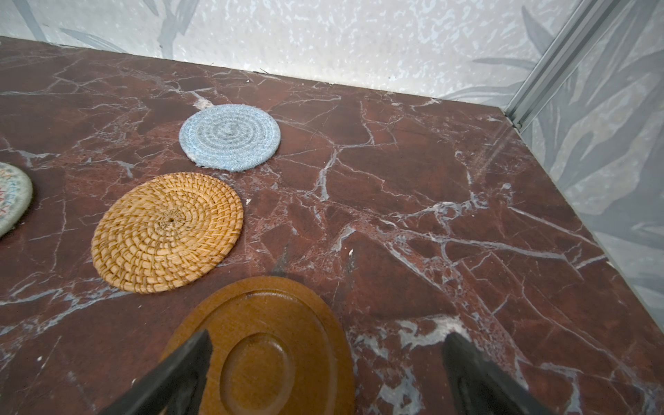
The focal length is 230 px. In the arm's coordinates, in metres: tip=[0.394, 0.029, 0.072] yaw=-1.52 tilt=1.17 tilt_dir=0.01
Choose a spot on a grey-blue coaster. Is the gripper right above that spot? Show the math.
Grey-blue coaster: pixel (229, 136)
Going straight down, the gripper lands at: (311, 368)
Offset right in the image ≈ -0.095 m
Offset up in the image ≈ 0.202 m
Image right, in the arm's axes = (cos(yaw), sin(yaw)) = (cos(-1.52), sin(-1.52)) = (0.051, -0.999)
Image up, in the arm's axes = (-sin(yaw), cos(yaw)) = (0.999, 0.051)
Move = offset right × image right + offset up × image up = -0.095 × (0.051, -0.999) + 0.202 × (0.999, 0.051) = (0.197, 0.105) m
Target = tip + move = (0.394, 0.029) + (0.197, 0.105) = (0.591, 0.134) m
Length of the move = √(0.197² + 0.105²) = 0.223 m
Lined up (within 0.02 m)? 0.223 ≥ 0.02, so no
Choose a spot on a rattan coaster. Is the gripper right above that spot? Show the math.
Rattan coaster: pixel (167, 232)
Going straight down, the gripper lands at: (311, 368)
Offset right in the image ≈ -0.114 m
Offset up in the image ≈ 0.083 m
Image right, in the arm's axes = (cos(yaw), sin(yaw)) = (cos(-1.52), sin(-1.52)) = (0.051, -0.999)
Image up, in the arm's axes = (-sin(yaw), cos(yaw)) = (0.999, 0.051)
Move = offset right × image right + offset up × image up = -0.114 × (0.051, -0.999) + 0.083 × (0.999, 0.051) = (0.077, 0.118) m
Target = tip + move = (0.394, 0.029) + (0.077, 0.118) = (0.471, 0.147) m
Length of the move = √(0.077² + 0.118²) = 0.141 m
Lined up (within 0.02 m)? 0.141 ≥ 0.02, so no
